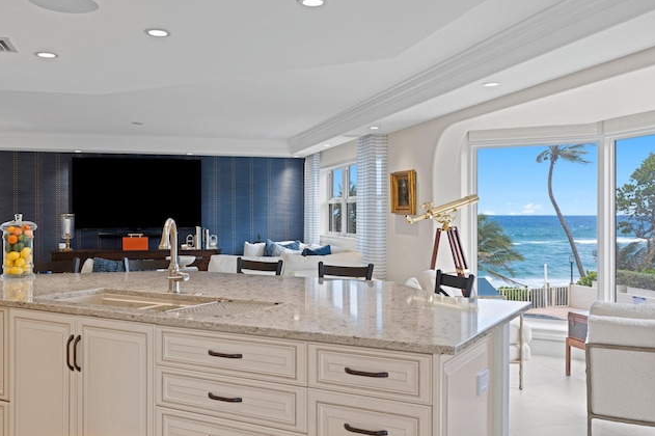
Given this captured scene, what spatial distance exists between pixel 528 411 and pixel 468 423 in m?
2.05

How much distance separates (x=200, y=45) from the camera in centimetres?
323

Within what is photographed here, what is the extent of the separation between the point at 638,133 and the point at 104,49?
466 cm

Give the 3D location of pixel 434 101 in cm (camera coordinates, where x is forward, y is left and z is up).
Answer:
(506, -93, 101)

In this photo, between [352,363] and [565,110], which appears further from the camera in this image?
[565,110]

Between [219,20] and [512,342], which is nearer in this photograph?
[219,20]

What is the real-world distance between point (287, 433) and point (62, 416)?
1.16 meters

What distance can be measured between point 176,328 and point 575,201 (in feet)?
16.2

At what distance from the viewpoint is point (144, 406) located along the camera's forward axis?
241 centimetres

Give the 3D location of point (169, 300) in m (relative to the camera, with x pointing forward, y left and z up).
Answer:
(3.03, 0.82, -0.43)

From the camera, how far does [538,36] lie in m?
3.53

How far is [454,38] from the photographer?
398 centimetres

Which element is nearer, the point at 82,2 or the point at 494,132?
the point at 82,2

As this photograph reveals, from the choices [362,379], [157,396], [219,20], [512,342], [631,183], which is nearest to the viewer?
[362,379]

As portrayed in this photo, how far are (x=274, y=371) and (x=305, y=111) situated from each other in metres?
5.03

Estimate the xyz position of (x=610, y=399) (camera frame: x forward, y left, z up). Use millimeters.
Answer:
(3231, -1573, -1005)

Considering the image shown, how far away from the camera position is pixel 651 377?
123 inches

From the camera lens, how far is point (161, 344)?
2381 mm

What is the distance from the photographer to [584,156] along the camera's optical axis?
5.99m

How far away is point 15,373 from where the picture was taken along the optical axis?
108 inches

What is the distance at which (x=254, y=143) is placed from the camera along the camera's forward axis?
31.8 feet

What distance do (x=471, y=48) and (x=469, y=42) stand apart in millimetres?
141

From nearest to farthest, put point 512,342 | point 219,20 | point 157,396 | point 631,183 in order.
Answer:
point 157,396 < point 219,20 < point 512,342 < point 631,183
